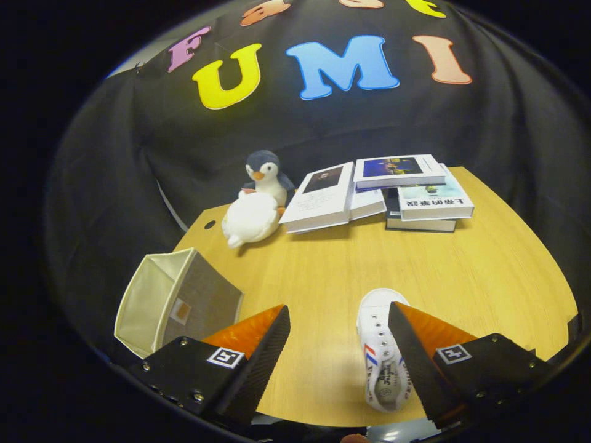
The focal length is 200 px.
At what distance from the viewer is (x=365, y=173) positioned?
0.512 m

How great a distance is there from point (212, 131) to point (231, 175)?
25.4cm

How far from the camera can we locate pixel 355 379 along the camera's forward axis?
0.204 m

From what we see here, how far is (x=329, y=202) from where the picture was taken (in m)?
0.462

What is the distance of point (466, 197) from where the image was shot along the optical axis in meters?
0.322

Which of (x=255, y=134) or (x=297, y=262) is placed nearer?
(x=297, y=262)

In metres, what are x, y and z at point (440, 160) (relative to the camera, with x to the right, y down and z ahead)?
(0.556, -0.291, 0.616)

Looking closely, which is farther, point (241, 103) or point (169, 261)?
point (241, 103)

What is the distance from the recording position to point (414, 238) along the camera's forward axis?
0.377 metres

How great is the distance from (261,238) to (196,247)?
0.320 meters

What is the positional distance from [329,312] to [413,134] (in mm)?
723

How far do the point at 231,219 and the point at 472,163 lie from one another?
0.926m

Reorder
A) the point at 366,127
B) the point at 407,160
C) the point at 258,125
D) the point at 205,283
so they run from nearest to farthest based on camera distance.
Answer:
1. the point at 205,283
2. the point at 407,160
3. the point at 366,127
4. the point at 258,125

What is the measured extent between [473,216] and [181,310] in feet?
2.106

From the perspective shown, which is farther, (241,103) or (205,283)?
(241,103)

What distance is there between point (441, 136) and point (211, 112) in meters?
0.936

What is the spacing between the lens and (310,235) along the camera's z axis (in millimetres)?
515

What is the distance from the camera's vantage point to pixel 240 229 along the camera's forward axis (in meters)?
0.534

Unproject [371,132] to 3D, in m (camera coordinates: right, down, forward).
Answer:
(0.260, -0.380, 0.636)

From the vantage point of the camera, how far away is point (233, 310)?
37.5 cm

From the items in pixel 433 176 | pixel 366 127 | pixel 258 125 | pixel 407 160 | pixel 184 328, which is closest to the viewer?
pixel 184 328

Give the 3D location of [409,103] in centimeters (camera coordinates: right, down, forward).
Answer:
(36.9, -49.6, 51.2)

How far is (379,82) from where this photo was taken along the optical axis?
496 mm
